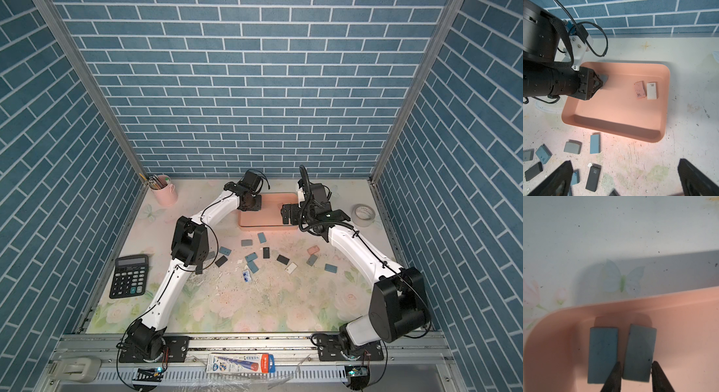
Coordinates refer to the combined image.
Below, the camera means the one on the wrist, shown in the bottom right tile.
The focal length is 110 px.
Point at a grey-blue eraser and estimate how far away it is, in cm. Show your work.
Pixel: (639, 349)
Endpoints: (625, 351), (653, 355)
Size in pixels = √((653 − 625)² + (355 − 351)²) = 28 px
True size ≈ 2.5 cm
Depth = focal length × true size ÷ size in pixels = 110 × 2.5 ÷ 28 = 9.8 cm
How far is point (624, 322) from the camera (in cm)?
10.7
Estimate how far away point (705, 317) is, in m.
0.11
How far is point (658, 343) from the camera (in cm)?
10.8
